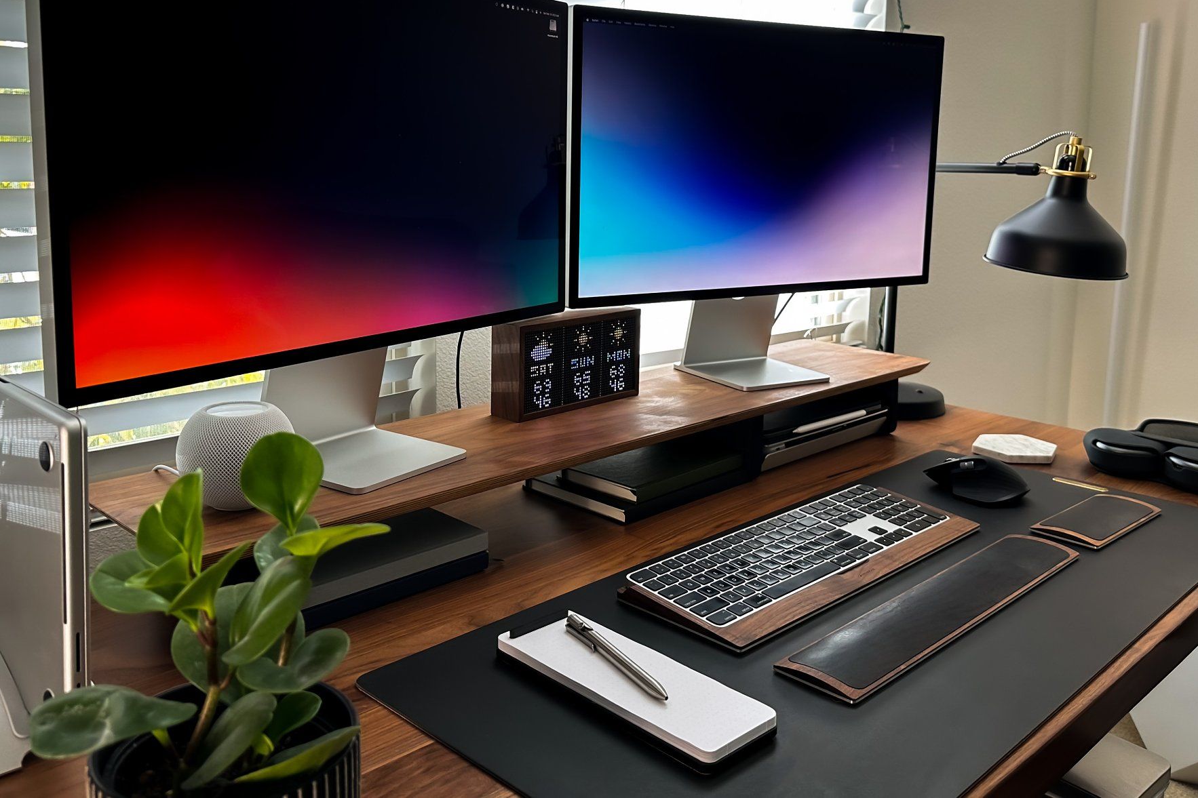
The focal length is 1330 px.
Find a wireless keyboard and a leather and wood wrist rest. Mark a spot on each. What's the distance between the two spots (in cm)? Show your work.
Wireless keyboard: pixel (789, 565), depth ≈ 119.8 cm
Leather and wood wrist rest: pixel (922, 619), depth ≈ 110.6 cm
Difference across the image ≈ 10.0 cm
Depth difference = 119.8 - 110.6 = 9.2 cm
Distance = sqrt(difference across the image^2 + depth difference^2) = sqrt(10.0^2 + 9.2^2) = 13.6 cm
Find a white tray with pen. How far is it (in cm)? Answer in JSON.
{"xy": [640, 687], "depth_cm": 98.4}
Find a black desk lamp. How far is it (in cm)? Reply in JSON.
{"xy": [1030, 242], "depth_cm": 161.7}
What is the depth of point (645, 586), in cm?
113.9
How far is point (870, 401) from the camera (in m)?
1.68
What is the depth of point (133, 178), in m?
0.98
